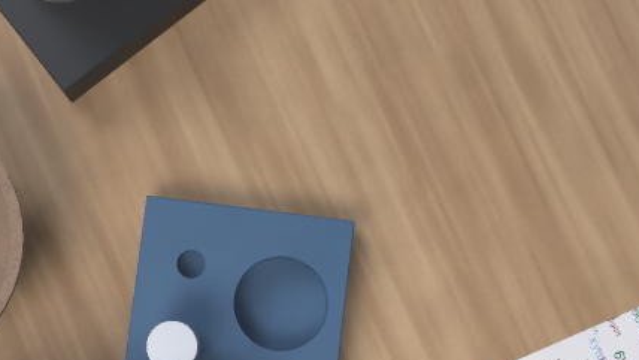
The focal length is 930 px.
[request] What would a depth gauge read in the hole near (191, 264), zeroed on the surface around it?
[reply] 0.5cm
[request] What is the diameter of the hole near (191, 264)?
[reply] 0.9cm
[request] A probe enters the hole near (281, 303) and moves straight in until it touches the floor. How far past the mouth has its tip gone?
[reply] 0.9cm
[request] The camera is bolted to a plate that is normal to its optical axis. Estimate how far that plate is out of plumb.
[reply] 79°
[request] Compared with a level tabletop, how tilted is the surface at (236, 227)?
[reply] 0°
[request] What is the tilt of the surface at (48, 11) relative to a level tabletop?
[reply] 0°
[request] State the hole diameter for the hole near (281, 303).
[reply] 3.1cm
